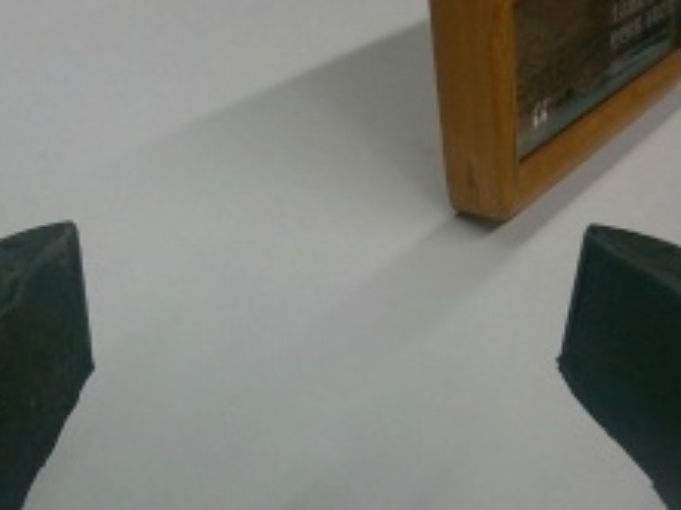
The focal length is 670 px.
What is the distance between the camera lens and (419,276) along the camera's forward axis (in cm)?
20.4

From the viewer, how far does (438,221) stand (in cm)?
22.6

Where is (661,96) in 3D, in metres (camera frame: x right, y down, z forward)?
(0.135, -0.067, 0.296)

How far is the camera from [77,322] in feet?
0.307

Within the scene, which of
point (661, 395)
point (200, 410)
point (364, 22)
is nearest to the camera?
point (661, 395)

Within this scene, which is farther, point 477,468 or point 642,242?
point 477,468

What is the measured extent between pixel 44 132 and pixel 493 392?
171 millimetres

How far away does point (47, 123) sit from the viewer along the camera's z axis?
0.230 m

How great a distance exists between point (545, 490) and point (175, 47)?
22.6 cm

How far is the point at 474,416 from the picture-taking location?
0.169 meters

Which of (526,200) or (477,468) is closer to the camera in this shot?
(477,468)

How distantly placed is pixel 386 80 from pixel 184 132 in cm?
9.6

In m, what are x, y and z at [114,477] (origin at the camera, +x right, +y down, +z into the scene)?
(-0.050, 0.049, 0.139)

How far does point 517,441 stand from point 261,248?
0.091m

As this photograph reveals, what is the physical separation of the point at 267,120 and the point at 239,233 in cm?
6.6

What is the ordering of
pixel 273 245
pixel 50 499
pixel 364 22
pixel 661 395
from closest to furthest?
pixel 661 395, pixel 50 499, pixel 273 245, pixel 364 22

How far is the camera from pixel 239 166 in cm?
23.0

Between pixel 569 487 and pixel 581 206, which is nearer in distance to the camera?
pixel 569 487

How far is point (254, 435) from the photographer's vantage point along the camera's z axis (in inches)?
6.06

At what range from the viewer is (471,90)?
8.06 inches

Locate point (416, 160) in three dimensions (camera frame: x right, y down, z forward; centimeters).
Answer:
(2.8, -3.5, 25.0)

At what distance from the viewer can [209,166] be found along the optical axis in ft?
0.744

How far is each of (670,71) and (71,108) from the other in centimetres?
24.7
